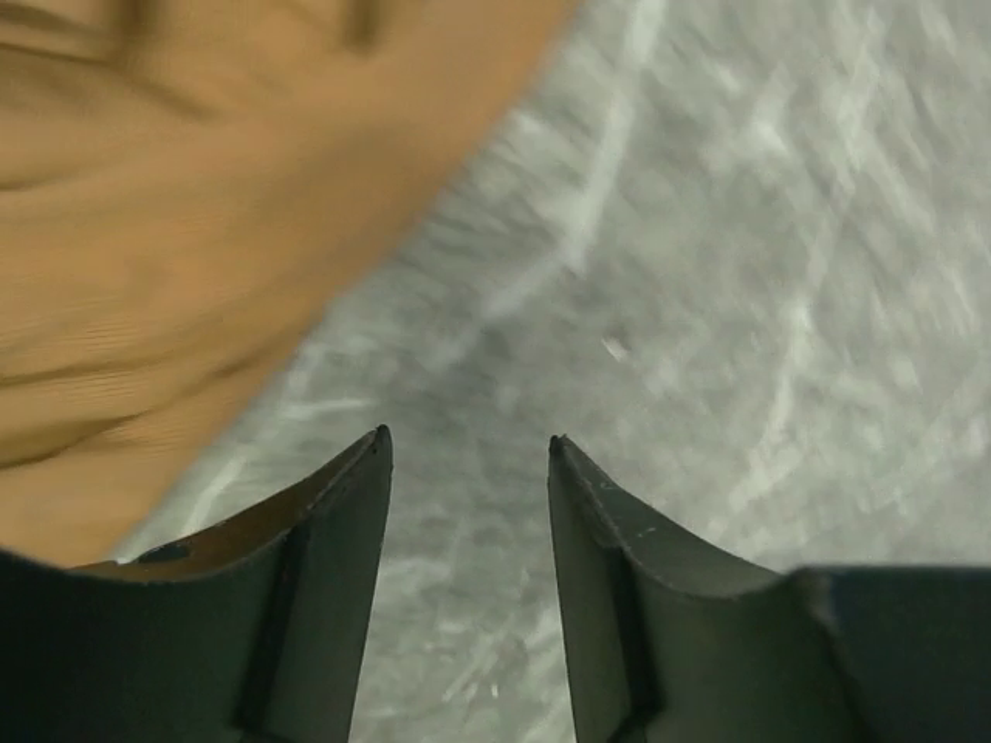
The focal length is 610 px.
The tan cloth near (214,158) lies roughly 0.110 m from the fingertips.
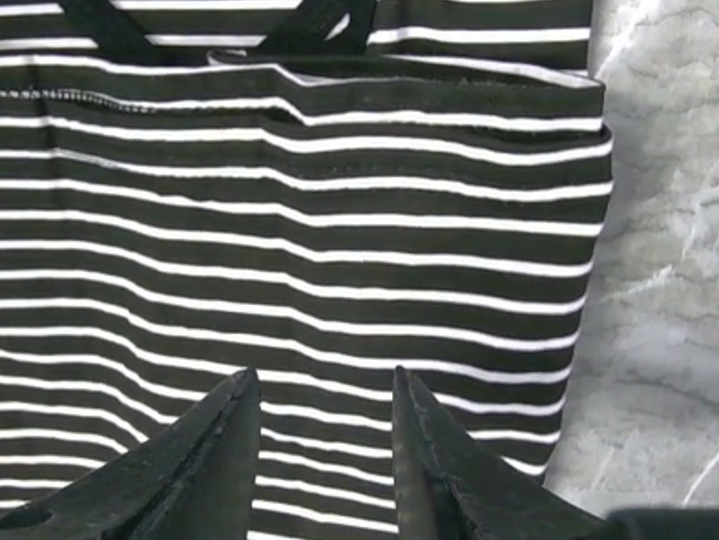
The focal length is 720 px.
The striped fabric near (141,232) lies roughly 0.096 m from the fingertips.
